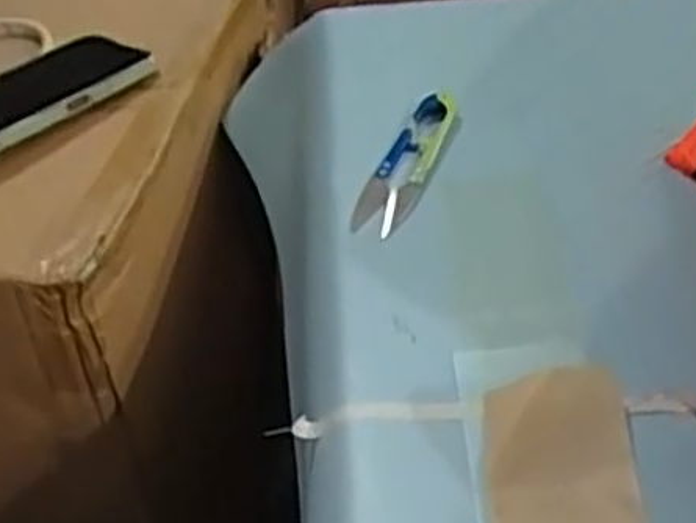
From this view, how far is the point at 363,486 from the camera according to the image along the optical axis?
1.316 feet

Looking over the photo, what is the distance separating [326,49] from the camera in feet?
2.148

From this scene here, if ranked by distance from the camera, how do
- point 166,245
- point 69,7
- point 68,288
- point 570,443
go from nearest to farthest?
point 570,443, point 68,288, point 166,245, point 69,7

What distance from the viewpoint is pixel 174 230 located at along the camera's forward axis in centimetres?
62.9

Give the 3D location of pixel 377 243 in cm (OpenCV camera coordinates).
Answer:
(1.4, -0.8, 48.7)

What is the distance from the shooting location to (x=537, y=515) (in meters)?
0.373

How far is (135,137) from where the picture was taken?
0.605m

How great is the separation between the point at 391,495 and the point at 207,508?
1.024ft

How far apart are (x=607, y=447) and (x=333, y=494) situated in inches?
4.36

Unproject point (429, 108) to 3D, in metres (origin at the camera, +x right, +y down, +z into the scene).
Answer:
(0.044, -0.083, 0.561)

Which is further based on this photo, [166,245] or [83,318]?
[166,245]

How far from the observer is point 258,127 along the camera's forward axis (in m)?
0.672

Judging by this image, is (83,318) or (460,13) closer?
(83,318)

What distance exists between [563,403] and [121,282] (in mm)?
268

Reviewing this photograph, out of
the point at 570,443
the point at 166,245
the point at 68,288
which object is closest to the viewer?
the point at 570,443

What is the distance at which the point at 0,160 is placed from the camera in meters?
0.587

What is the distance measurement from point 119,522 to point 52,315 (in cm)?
20.3

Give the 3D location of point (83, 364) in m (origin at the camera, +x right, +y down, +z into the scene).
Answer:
(-0.146, 0.057, 0.547)

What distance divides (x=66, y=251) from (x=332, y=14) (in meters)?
0.243

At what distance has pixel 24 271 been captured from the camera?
1.700 ft

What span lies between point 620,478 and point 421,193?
0.636 feet

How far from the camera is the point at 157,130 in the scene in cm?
60.5
